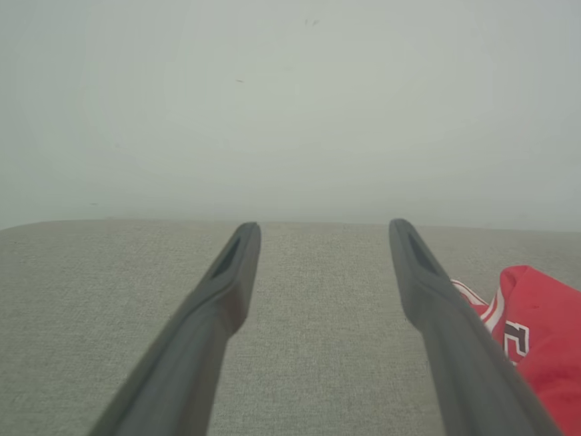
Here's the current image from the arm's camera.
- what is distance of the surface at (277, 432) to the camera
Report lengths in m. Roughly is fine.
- Depth: 0.22 metres.
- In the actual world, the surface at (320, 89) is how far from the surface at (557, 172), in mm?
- Roughly 501 millimetres in a straight line.
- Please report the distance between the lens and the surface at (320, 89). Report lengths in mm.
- Close to 521 millimetres.
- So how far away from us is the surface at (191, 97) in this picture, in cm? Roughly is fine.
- Looks like 54 centimetres.
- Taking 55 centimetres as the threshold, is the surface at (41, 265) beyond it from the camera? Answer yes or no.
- no
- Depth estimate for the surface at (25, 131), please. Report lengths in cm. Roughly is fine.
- Looks like 57 centimetres.
